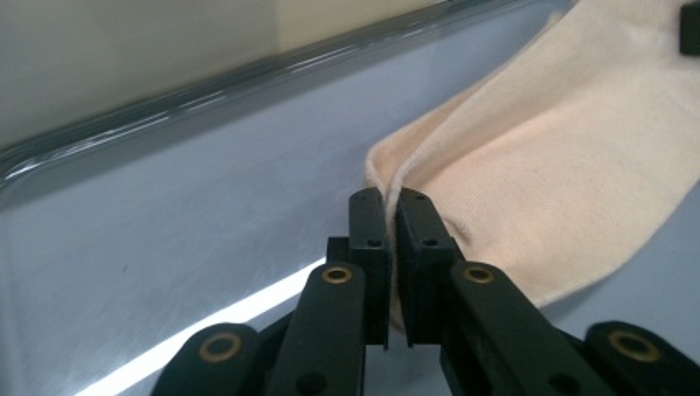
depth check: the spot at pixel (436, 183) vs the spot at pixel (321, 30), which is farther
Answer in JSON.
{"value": "spot at pixel (321, 30)"}

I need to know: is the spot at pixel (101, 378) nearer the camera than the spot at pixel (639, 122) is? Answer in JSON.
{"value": true}

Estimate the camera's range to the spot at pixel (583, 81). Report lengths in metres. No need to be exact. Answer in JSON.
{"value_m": 0.15}

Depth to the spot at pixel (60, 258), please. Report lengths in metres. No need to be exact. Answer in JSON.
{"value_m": 0.11}

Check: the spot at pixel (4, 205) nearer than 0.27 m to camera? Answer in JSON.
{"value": true}

